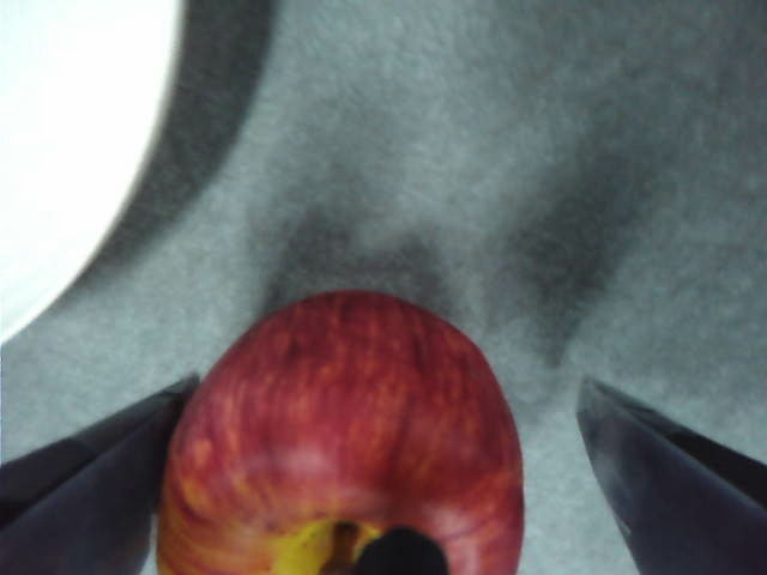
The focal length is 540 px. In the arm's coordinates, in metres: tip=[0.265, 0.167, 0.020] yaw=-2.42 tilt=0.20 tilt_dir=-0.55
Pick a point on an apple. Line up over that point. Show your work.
Apple: at (346, 431)
Spot straight below the gripper: (392, 390)
Gap right in the picture ≈ -0.004 m
Gap up in the picture ≈ 0.013 m (as if seen from straight overhead; perspective puts the point's pixel below the landing spot)
Picture right, in the arm's axes = (cos(yaw), sin(yaw)) = (cos(-2.42), sin(-2.42)) = (-0.751, -0.661)
Picture up, in the arm's axes = (-sin(yaw), cos(yaw)) = (0.661, -0.751)
Move = gap right × picture right + gap up × picture up = -0.004 × (-0.751, -0.661) + 0.013 × (0.661, -0.751) = (0.012, -0.007) m
Goal = tip + move = (0.265, 0.167) + (0.012, -0.007) = (0.277, 0.160) m
Length of the move = √(0.012² + (-0.007)²) = 0.014 m
Lined up to begin with (within 0.02 m)? 0.014 < 0.02, so yes
